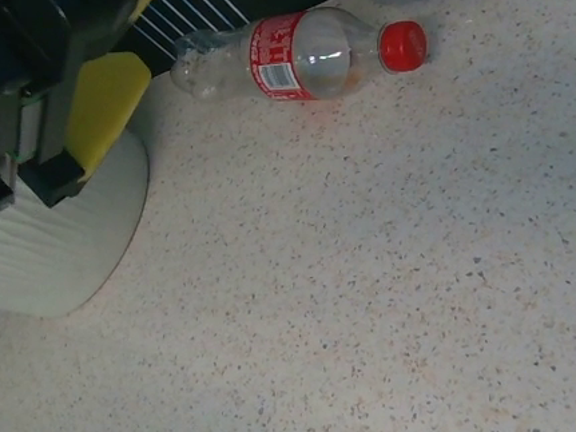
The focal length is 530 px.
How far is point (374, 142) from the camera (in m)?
0.37
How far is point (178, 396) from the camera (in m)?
0.39
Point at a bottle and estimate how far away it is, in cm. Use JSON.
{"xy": [318, 52], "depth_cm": 35.6}
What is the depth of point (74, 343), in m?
0.50
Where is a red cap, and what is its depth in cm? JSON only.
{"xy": [401, 39], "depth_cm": 32.4}
